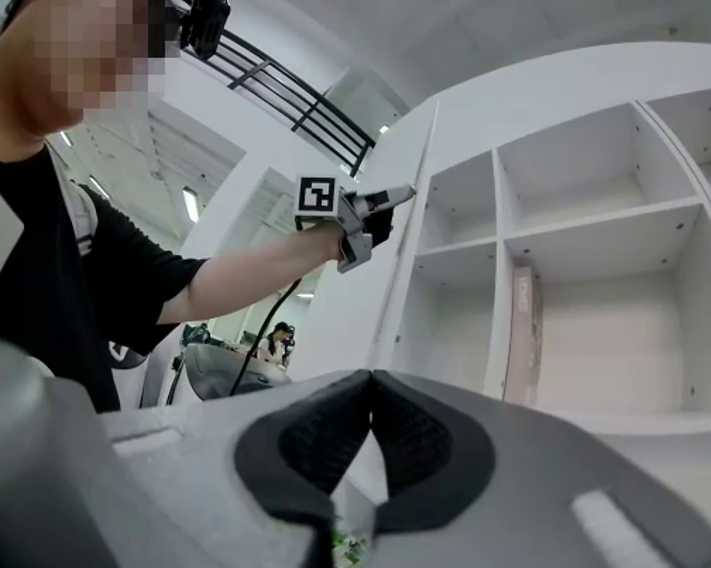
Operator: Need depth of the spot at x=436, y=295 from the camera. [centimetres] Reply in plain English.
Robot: 68.5 centimetres from the camera.
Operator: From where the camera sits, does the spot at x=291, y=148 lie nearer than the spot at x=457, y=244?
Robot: no
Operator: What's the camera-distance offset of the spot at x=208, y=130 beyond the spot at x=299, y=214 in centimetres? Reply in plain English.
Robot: 96.5 centimetres.
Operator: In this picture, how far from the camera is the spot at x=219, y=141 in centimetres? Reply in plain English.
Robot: It's 135.9 centimetres away.
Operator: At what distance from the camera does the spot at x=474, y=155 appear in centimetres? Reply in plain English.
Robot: It's about 51.4 centimetres away.
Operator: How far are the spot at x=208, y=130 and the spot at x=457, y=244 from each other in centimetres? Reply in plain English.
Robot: Somewhere around 197.0 centimetres.
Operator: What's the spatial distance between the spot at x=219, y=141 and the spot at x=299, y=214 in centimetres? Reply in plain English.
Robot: About 181.8 centimetres, straight-line.
